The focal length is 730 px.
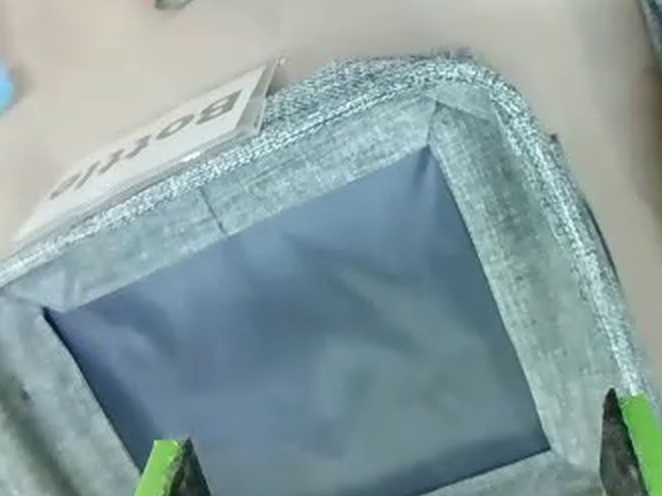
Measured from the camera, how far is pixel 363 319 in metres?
0.326

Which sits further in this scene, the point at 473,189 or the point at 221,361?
the point at 221,361

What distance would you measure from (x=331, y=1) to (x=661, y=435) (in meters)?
0.236

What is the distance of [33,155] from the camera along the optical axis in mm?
341

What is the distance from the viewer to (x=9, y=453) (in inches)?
12.61

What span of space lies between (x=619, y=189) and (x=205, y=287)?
0.628 ft

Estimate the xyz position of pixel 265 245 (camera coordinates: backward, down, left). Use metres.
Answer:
(-0.323, -0.001, 0.030)

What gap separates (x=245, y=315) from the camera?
33.4 centimetres

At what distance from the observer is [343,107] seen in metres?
0.234

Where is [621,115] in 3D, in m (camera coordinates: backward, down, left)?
(-0.288, -0.057, -0.123)

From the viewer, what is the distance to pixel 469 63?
226 mm

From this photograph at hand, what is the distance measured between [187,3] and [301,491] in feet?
0.794

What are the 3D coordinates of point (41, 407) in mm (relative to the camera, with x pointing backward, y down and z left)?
(-354, 83, 152)

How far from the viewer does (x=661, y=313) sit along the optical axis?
30.6 cm

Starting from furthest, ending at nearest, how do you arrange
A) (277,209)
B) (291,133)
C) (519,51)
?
(277,209), (519,51), (291,133)

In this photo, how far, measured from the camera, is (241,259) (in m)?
0.327

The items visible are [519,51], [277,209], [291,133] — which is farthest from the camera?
[277,209]

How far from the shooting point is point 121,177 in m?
0.271

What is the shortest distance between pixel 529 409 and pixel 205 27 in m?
0.228

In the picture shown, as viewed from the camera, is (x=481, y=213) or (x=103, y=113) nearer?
(x=481, y=213)

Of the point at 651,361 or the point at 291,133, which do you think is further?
the point at 651,361

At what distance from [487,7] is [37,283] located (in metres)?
0.242

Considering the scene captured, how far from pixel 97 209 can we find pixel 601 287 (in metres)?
0.179
